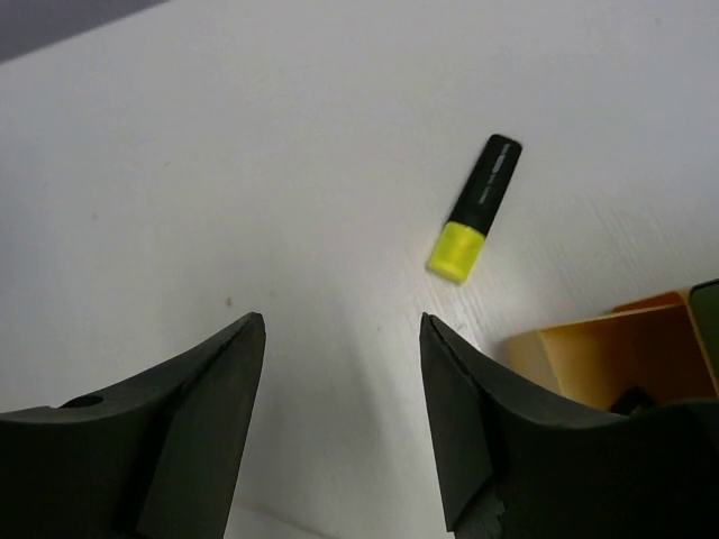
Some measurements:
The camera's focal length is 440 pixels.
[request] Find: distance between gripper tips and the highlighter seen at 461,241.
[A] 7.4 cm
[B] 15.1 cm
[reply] [B]
